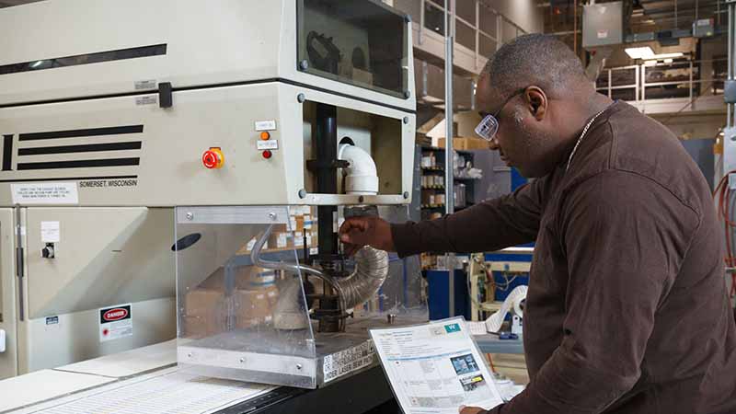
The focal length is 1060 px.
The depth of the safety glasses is 6 ft.
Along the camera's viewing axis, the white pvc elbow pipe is 7 ft out.
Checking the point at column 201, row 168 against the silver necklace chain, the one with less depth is the silver necklace chain.
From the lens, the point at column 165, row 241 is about 7 ft away.
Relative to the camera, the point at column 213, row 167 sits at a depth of 7 ft.
